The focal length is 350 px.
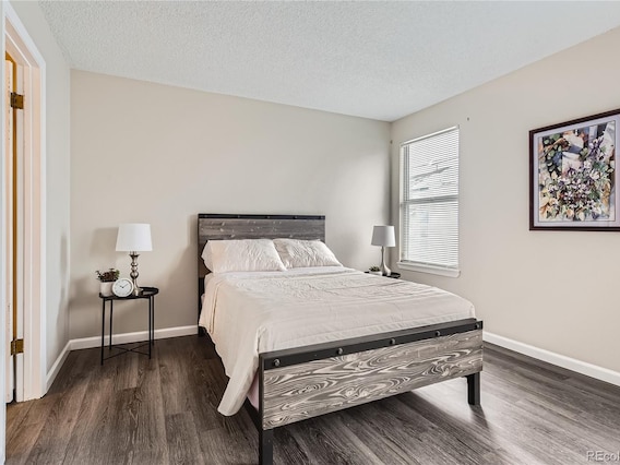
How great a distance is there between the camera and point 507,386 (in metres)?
2.58

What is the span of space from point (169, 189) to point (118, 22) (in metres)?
1.54

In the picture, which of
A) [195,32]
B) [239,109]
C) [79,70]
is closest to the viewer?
[195,32]

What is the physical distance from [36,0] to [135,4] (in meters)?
0.63

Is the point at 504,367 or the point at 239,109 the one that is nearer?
the point at 504,367

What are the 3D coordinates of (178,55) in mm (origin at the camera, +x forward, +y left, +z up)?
(3001, 1116, 1504)

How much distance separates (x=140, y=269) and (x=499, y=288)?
3.58 metres

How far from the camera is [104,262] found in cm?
342

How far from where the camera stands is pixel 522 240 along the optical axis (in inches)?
130

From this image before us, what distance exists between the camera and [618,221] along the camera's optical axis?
2604 millimetres

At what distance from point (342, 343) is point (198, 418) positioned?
3.34 feet

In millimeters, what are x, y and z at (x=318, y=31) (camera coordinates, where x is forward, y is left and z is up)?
(2651, -61, 1505)

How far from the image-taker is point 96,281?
3.41 metres

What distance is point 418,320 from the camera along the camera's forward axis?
2186 millimetres

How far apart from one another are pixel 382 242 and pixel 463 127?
1563mm

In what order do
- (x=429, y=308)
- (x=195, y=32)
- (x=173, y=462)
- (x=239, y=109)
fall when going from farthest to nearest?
1. (x=239, y=109)
2. (x=195, y=32)
3. (x=429, y=308)
4. (x=173, y=462)

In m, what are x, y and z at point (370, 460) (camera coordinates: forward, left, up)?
(1.76, -0.30, -1.13)

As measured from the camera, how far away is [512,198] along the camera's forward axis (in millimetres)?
3377

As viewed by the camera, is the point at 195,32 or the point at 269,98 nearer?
the point at 195,32

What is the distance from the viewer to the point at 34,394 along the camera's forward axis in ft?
7.67

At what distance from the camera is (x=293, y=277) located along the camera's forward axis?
3.11m

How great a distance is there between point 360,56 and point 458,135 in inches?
61.9

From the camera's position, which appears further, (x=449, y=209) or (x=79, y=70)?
(x=449, y=209)
